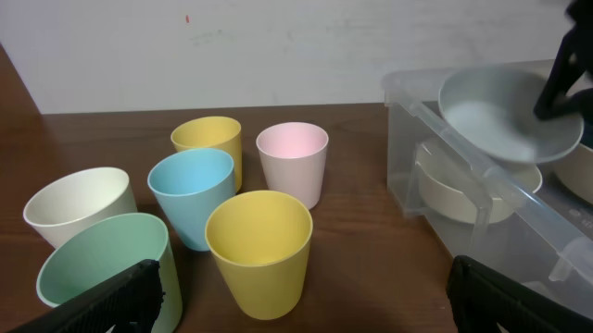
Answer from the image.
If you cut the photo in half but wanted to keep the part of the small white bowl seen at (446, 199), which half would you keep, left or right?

Right

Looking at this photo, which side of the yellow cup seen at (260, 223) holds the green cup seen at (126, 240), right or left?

Left

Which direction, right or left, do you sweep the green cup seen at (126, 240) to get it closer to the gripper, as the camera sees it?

Right

